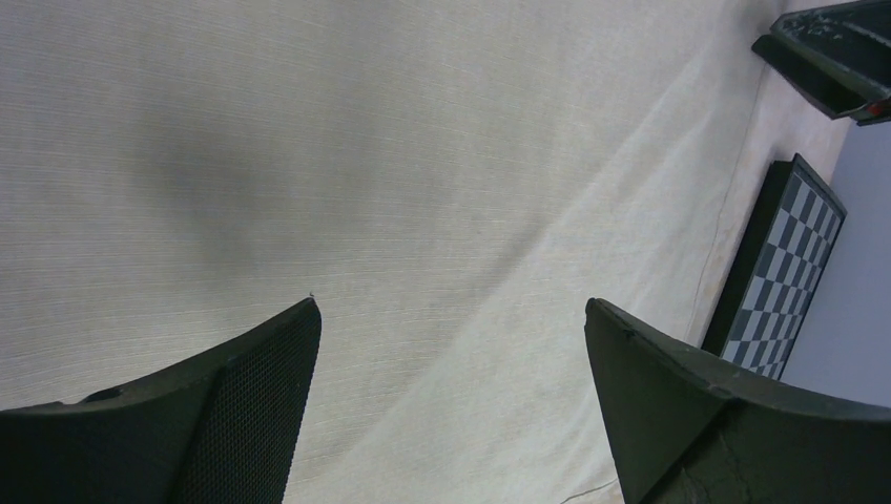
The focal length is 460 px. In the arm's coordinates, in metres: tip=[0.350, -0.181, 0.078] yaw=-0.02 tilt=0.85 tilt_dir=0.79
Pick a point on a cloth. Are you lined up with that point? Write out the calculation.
Cloth: pixel (456, 163)
Spot straight below the gripper: (364, 264)
Gap right in the image ≈ 0.047 m
Gap up in the image ≈ 0.040 m
Image right, in the arm's axes = (cos(yaw), sin(yaw)) = (cos(-0.02), sin(-0.02)) = (1.000, -0.020)
Image up, in the arm's axes = (-sin(yaw), cos(yaw)) = (0.020, 1.000)
Move = gap right × image right + gap up × image up = 0.047 × (1.000, -0.020) + 0.040 × (0.020, 1.000) = (0.048, 0.039) m
Target = tip + move = (0.350, -0.181) + (0.048, 0.039) = (0.398, -0.142) m
Distance to move = √(0.048² + 0.039²) = 0.062 m
Lined up (within 0.02 m)? 0.062 ≥ 0.02, so no
